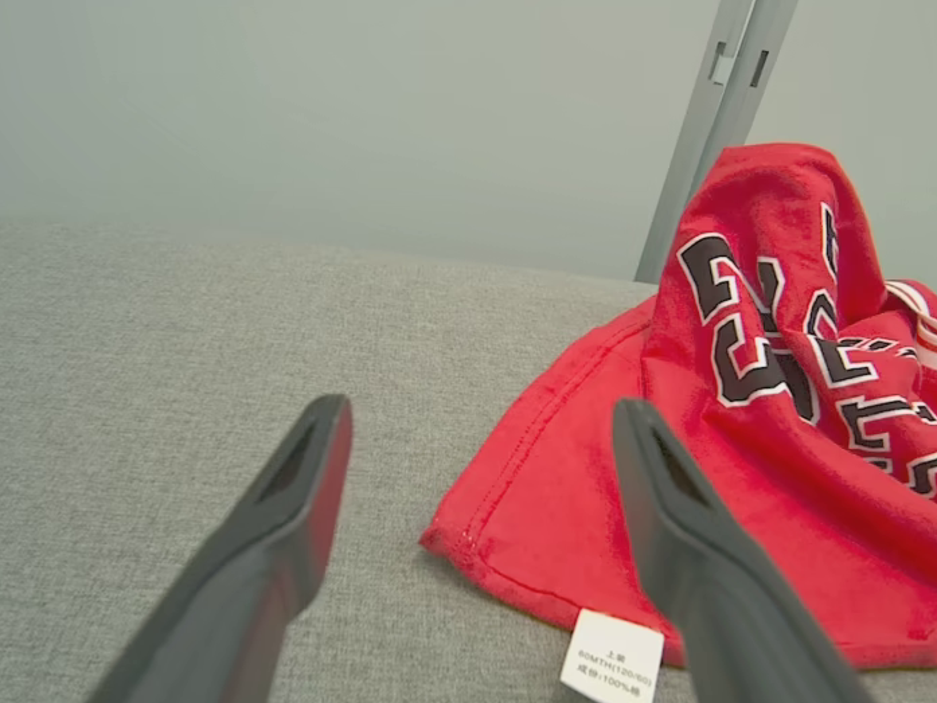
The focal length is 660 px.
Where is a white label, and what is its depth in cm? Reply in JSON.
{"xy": [612, 662], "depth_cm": 18.7}
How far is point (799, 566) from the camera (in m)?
0.237
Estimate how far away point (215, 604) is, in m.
0.071
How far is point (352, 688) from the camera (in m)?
0.184
